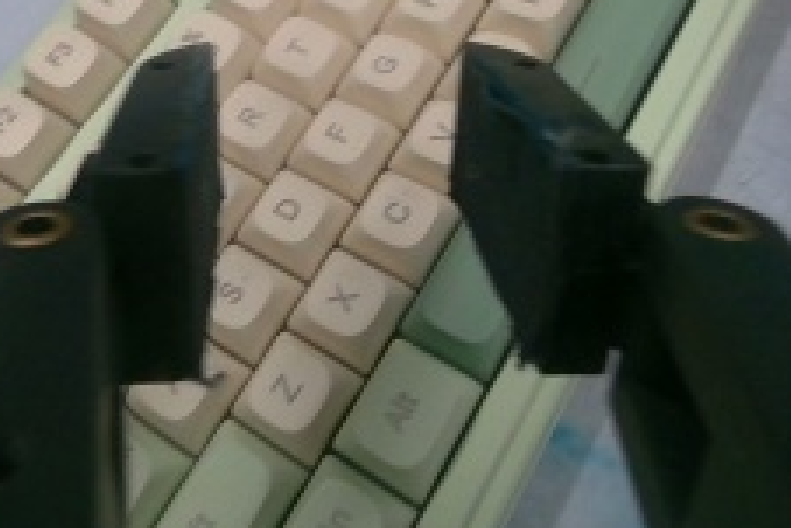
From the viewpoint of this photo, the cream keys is 15 cm away.
